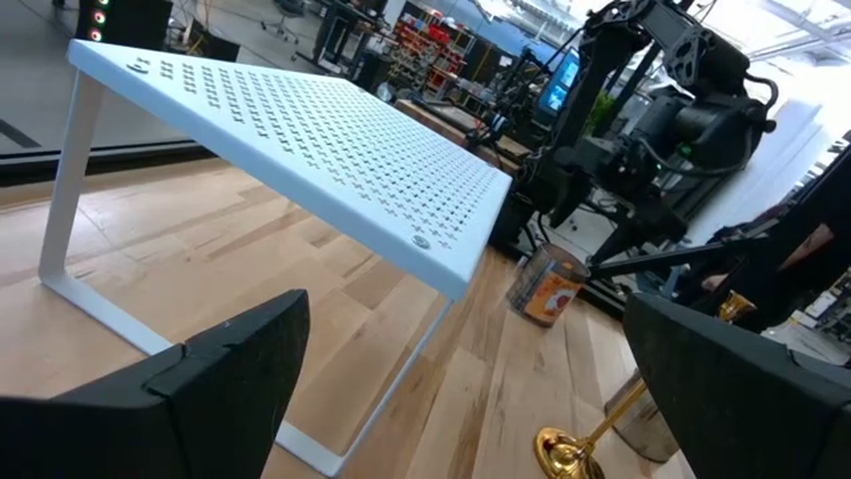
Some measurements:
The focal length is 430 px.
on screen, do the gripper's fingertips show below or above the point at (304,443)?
above

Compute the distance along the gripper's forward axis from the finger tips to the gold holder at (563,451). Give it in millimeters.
176

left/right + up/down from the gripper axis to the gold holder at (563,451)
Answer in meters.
0.100 to the right / 0.225 down

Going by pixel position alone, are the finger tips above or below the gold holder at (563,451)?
above

